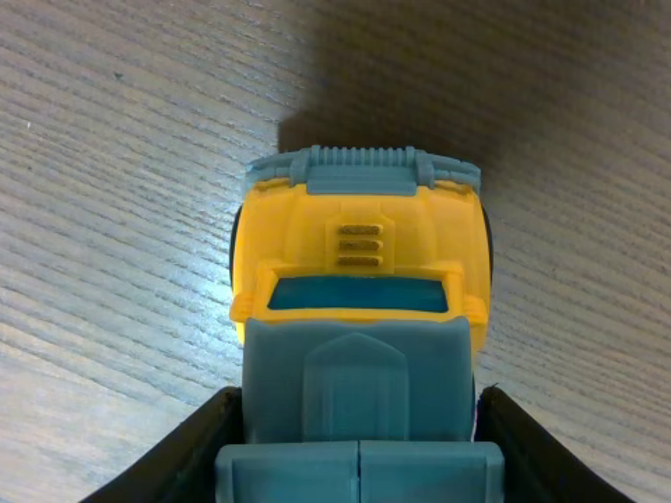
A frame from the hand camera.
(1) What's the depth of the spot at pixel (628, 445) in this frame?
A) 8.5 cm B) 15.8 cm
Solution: B
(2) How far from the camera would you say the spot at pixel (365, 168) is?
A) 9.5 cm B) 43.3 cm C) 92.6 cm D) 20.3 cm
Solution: A
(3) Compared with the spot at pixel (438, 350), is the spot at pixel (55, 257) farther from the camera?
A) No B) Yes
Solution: B
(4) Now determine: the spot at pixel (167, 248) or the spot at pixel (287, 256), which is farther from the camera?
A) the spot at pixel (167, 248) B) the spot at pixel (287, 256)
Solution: A
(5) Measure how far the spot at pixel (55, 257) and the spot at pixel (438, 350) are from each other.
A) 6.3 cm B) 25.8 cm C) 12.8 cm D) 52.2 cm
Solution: C
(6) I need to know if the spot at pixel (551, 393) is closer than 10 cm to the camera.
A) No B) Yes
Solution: A
